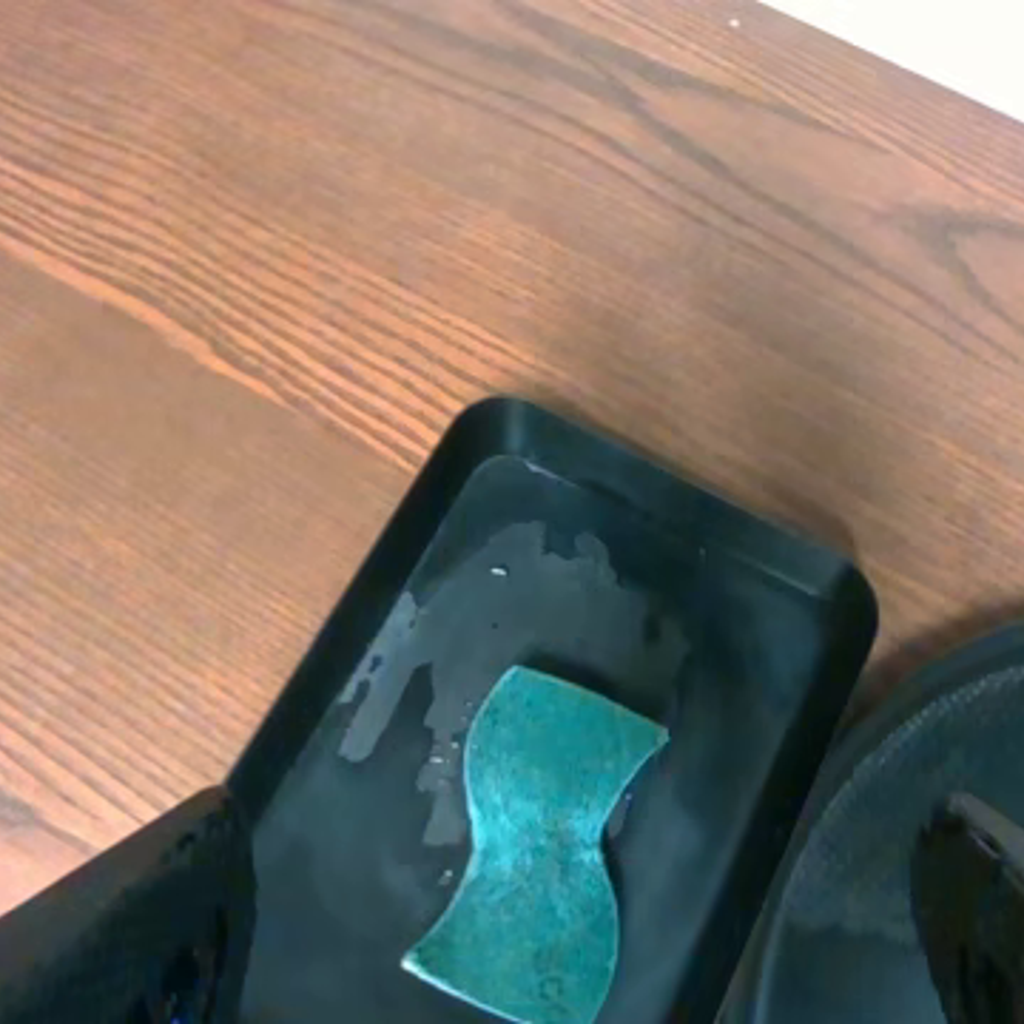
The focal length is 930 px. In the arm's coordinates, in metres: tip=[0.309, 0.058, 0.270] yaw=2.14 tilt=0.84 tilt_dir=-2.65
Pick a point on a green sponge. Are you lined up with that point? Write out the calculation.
Green sponge: at (539, 840)
Going straight down, the gripper lands at: (520, 871)
Error right in the image ≈ 0.006 m
Error up in the image ≈ 0.011 m
Image right, in the arm's axes = (cos(yaw), sin(yaw)) = (cos(2.14), sin(2.14)) = (-0.539, 0.842)
Image up, in the arm's axes = (-sin(yaw), cos(yaw)) = (-0.842, -0.539)
Move = error right × image right + error up × image up = 0.006 × (-0.539, 0.842) + 0.011 × (-0.842, -0.539) = (-0.012, -0.001) m
Goal = tip + move = (0.309, 0.058) + (-0.012, -0.001) = (0.297, 0.057) m
Length of the move = √((-0.012)² + (-0.001)²) = 0.012 m
Lined up (within 0.02 m)? 0.012 < 0.02, so yes
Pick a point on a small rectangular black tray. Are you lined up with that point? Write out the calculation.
Small rectangular black tray: at (780, 615)
Going straight down, the gripper lands at: (520, 871)
Error right in the image ≈ 0.108 m
Error up in the image ≈ 0.103 m
Image right, in the arm's axes = (cos(yaw), sin(yaw)) = (cos(2.14), sin(2.14)) = (-0.539, 0.842)
Image up, in the arm's axes = (-sin(yaw), cos(yaw)) = (-0.842, -0.539)
Move = error right × image right + error up × image up = 0.108 × (-0.539, 0.842) + 0.103 × (-0.842, -0.539) = (-0.145, 0.035) m
Goal = tip + move = (0.309, 0.058) + (-0.145, 0.035) = (0.164, 0.093) m
Length of the move = √((-0.145)² + 0.035²) = 0.149 m
Lined up (within 0.02 m)? 0.149 ≥ 0.02, so no
